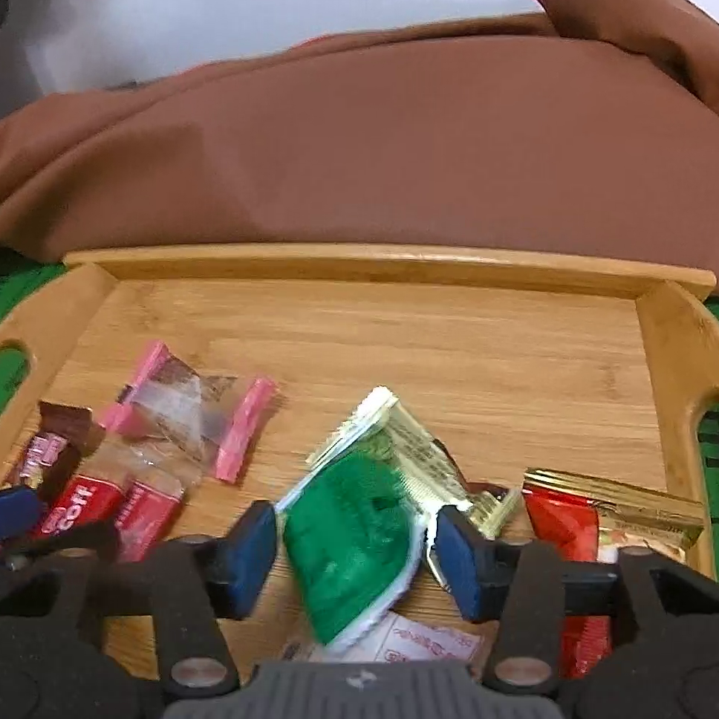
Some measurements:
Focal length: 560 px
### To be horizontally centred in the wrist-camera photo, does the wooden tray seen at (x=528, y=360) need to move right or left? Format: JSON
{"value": "left"}

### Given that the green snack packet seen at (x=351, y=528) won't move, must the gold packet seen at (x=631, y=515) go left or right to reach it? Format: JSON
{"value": "left"}

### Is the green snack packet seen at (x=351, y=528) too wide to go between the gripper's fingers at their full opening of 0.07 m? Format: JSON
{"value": false}

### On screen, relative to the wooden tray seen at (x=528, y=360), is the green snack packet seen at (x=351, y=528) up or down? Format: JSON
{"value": "down"}

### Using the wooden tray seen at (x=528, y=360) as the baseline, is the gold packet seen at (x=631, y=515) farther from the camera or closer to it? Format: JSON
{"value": "closer"}

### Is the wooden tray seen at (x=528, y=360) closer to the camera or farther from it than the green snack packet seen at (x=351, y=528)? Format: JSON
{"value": "farther"}

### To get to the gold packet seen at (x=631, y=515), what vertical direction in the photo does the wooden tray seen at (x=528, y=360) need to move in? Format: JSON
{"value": "down"}

